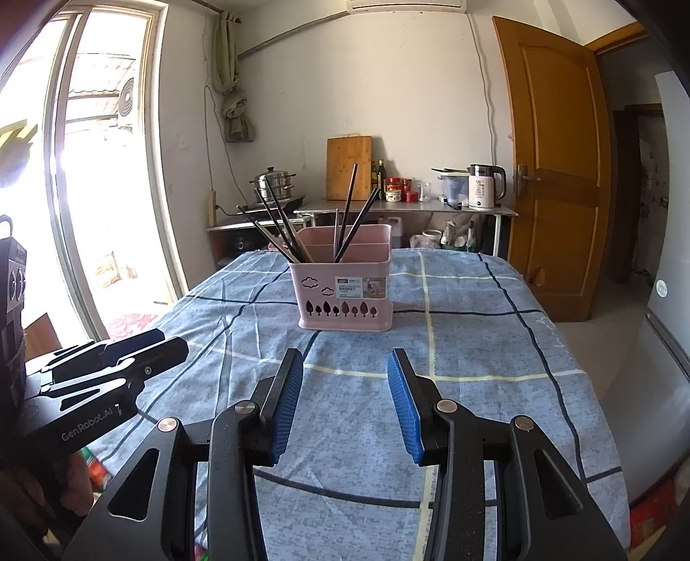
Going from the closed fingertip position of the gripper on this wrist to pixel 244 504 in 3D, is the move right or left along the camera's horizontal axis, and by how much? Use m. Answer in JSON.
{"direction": "left", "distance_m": 0.023}

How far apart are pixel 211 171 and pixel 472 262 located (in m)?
1.666

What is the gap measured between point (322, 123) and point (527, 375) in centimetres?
185.4

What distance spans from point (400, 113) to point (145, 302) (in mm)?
2838

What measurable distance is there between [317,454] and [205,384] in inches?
7.24

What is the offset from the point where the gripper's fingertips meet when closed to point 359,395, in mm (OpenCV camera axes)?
(17, 82, 153)

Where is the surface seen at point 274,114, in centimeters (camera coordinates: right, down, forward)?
(-50.0, -128.6, 158.9)

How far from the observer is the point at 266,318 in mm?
451

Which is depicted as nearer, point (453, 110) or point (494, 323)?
point (494, 323)

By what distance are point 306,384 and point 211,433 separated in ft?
0.822

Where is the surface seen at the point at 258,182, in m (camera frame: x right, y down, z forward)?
(-0.532, -0.673, 1.514)

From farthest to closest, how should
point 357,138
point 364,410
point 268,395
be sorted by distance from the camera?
point 357,138 > point 364,410 > point 268,395

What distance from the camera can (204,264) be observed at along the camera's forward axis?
1584 mm

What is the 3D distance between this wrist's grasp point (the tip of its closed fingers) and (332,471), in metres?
0.145

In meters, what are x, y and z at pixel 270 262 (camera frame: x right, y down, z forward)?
(-0.203, -0.077, 0.716)

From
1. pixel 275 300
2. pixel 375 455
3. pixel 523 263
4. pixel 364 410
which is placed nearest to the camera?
pixel 375 455

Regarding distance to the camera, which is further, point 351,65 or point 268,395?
point 351,65

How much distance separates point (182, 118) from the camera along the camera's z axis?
3.763ft

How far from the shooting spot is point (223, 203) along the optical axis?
166.7 cm

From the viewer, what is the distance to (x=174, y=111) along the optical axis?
1.075 metres

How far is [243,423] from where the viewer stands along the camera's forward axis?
2.68 inches

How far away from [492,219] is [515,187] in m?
0.254

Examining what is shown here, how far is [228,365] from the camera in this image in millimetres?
339

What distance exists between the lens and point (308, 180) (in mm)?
1773

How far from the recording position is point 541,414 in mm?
206

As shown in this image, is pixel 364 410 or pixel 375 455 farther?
pixel 364 410

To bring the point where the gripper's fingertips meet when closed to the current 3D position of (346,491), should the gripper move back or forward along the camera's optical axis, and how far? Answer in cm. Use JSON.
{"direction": "forward", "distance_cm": 4.9}
